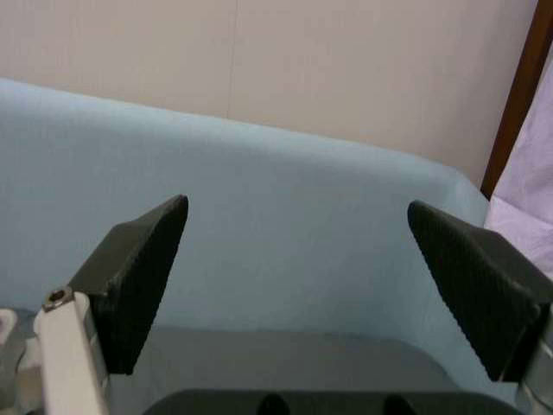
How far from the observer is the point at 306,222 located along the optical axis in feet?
1.99

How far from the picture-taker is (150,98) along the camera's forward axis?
26.00 inches

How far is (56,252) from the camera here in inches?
21.36

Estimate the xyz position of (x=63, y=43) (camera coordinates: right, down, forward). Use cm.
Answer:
(-46.2, -27.2, 60.9)

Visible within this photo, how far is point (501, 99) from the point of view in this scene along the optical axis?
0.76 m

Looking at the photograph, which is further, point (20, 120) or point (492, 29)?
point (492, 29)

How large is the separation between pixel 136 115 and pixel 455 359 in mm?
788

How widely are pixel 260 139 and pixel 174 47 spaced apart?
0.28 meters

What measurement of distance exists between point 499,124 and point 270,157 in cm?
67.9

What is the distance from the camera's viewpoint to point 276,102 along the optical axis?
0.70 metres

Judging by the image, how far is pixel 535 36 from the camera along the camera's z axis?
0.69 metres

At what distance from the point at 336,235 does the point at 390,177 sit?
0.15m

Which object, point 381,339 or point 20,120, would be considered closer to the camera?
point 20,120

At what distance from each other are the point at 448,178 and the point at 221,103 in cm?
54.5

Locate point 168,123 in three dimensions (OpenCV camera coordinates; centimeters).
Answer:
(-20.5, -12.5, 54.2)

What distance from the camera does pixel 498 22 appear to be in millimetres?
716

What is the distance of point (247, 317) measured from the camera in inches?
24.94

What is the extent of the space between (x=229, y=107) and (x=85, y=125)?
0.30 meters

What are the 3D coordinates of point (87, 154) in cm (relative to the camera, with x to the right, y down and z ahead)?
(-34.7, -7.6, 51.8)

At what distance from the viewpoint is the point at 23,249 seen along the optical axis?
0.53 metres
